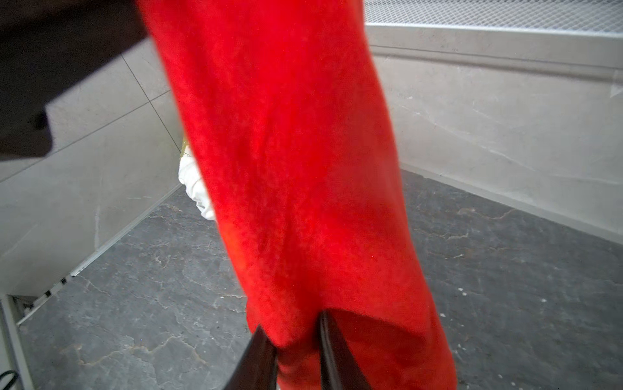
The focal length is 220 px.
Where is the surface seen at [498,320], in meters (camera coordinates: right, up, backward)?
(0.293, -0.172, -0.320)

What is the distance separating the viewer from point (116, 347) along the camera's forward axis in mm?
363

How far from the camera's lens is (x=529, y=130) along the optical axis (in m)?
0.37

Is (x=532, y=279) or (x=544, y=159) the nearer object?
(x=532, y=279)

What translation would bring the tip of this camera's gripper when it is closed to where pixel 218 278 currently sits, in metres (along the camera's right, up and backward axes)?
(-0.150, -0.097, -0.321)

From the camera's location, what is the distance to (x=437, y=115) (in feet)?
1.46

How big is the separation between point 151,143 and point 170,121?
72 mm

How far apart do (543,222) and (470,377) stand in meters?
0.31

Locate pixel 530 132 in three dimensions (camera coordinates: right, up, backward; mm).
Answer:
(398, 100, -374)

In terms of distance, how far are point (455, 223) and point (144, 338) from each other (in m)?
0.59

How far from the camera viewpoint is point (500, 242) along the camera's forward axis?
38.9 centimetres

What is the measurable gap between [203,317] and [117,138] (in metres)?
0.43

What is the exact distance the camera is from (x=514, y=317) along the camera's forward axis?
1.052 feet

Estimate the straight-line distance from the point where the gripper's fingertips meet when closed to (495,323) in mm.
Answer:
387

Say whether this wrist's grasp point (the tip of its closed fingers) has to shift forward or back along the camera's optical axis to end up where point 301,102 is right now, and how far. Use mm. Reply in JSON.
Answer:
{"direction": "back", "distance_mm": 31}

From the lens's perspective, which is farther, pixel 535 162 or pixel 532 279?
pixel 535 162

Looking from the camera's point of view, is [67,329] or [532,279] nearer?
[532,279]

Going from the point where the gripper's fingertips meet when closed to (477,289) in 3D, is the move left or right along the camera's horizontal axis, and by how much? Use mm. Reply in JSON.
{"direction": "right", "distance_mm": 287}

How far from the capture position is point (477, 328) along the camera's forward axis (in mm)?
317

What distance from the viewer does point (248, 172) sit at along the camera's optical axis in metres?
0.06

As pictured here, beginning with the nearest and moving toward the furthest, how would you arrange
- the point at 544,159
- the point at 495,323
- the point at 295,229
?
the point at 295,229 < the point at 495,323 < the point at 544,159

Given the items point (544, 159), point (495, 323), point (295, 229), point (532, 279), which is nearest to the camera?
point (295, 229)

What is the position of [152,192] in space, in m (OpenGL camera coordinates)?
(-0.409, 0.005, -0.616)

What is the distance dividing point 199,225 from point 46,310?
30.8 cm

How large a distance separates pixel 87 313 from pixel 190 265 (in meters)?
0.19

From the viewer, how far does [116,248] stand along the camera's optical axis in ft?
1.60

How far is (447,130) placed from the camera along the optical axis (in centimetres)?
45.1
